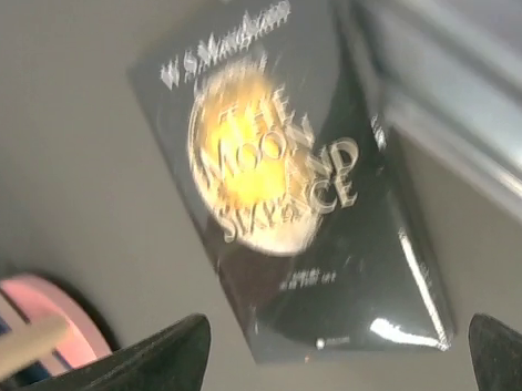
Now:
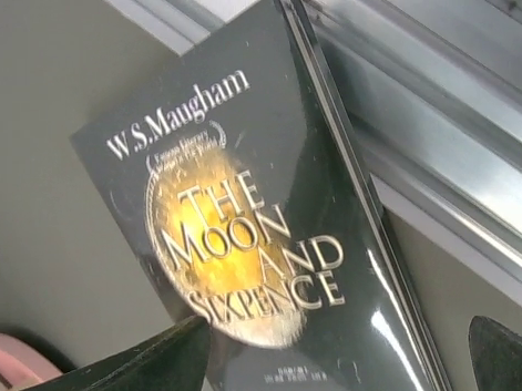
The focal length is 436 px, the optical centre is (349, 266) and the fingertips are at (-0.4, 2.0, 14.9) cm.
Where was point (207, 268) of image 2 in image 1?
[238, 182]
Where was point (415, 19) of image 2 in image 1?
out of view
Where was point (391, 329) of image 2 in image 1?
[395, 224]
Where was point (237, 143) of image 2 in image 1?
[276, 62]
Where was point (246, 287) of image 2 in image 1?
[271, 196]
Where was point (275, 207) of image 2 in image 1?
[303, 118]
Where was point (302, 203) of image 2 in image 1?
[327, 112]
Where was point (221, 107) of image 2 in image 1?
[265, 32]
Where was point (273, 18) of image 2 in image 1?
out of view
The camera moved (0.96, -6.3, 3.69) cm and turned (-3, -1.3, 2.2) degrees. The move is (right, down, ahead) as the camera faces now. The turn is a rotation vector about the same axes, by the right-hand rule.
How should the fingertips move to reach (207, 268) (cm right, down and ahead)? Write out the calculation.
Match in image 1: (238, 182)
Lens distortion: small
Corrected for the turn = (238, 182) rotated by (3, 1.3, -2.2) degrees = (244, 163)
Shift in y = 163 - 268 = -105 px
Pixels from centre = 163 - 266 = -103 px
Depth = (focal length · move down - pixels from centre · move ahead) / shift = (436 · (-6.3) - (-103) · 3.69) / (-105) = (-2746.8 - (-380.07)) / (-105) = -2366.73 / (-105) = 22.5 cm
Right of the camera = (x - centre x) · depth / focal length = (207 - 349) · 22.5 / 436 = -7.3 cm
Down from the camera = (y - centre y) · depth / focal length = (268 - 266) · 22.5 / 436 = 0.1 cm
From the fingertips = (right, down, depth) - fingertips = (-7.3, 0.1, 22.5) - (-0.4, 2.0, 14.9) = (-6.9, -1.9, 7.6) cm
Between the fingers? no
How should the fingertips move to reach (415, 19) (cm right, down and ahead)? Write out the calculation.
Match in image 1: out of view, so can't triangulate
Depth ≈ 14.8 cm
Right of the camera = (x - centre x) · depth / focal length = (415 - 349) · 14.8 / 436 = 2.2 cm
Down from the camera = (y - centre y) · depth / focal length = (19 - 266) · 14.8 / 436 = -8.4 cm
From the fingertips = (right, down, depth) - fingertips = (2.2, -8.4, 14.8) - (-0.4, 2.0, 14.9) = (2.6, -10.4, -0.1) cm
Between the fingers? no
